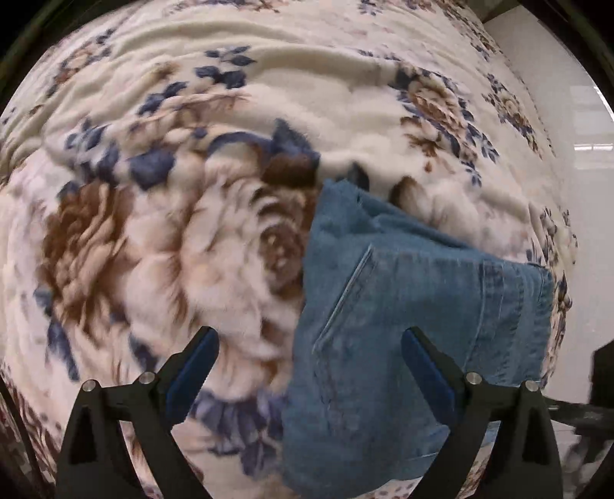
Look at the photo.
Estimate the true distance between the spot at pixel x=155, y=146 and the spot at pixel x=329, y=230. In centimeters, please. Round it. 16
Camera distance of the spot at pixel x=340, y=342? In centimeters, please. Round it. 12
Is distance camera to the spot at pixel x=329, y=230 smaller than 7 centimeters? No.
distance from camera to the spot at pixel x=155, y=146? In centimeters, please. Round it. 15
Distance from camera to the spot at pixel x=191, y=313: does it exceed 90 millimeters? Yes.
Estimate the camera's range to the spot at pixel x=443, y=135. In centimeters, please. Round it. 21
